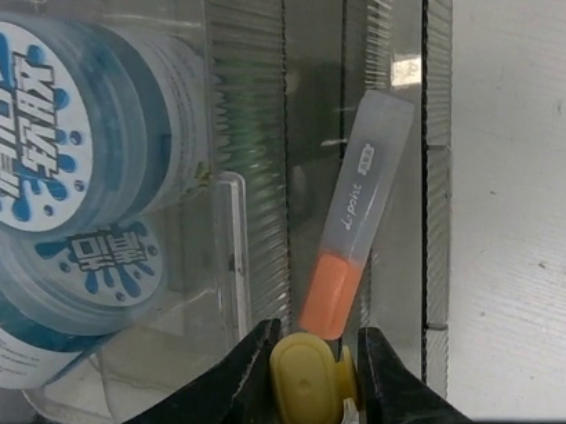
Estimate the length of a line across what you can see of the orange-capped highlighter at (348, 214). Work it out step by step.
Actual span: about 2.3 cm
Endpoints: (330, 209), (379, 223)
Span in the image = sqrt((379 - 330)^2 + (223 - 209)^2) = 51 px
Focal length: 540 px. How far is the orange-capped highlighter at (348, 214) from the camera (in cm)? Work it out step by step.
Depth = focal length * actual span / span in the image = 540 * 2.3 / 51 = 24.4 cm
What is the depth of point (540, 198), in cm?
28.2
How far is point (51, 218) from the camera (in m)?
0.169
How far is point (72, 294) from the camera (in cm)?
18.8
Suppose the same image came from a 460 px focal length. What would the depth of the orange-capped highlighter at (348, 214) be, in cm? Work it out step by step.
Depth = focal length * actual span / span in the image = 460 * 2.3 / 51 = 20.7 cm
